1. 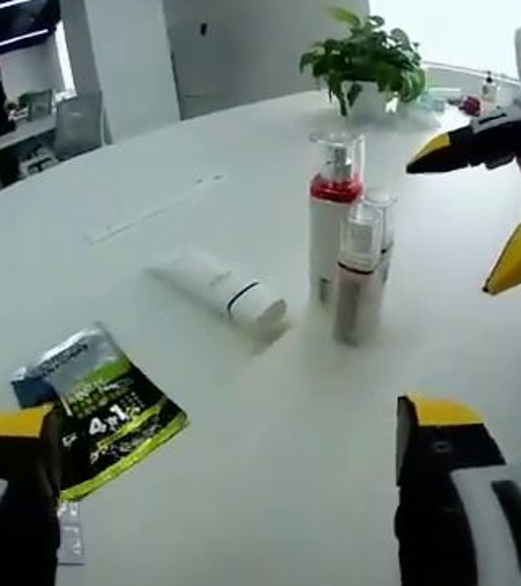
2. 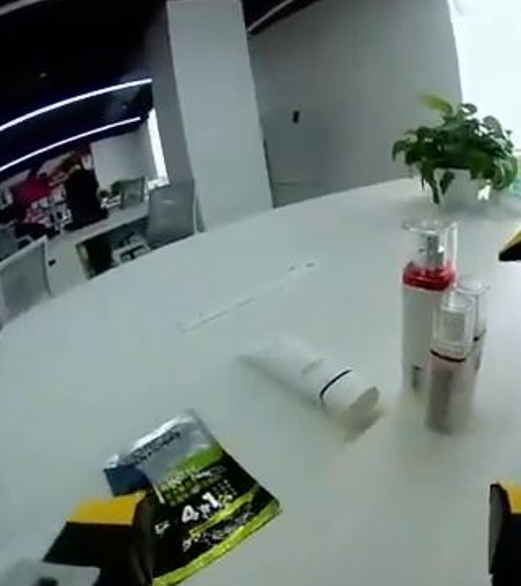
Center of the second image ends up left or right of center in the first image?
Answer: left
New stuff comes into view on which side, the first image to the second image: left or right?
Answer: left
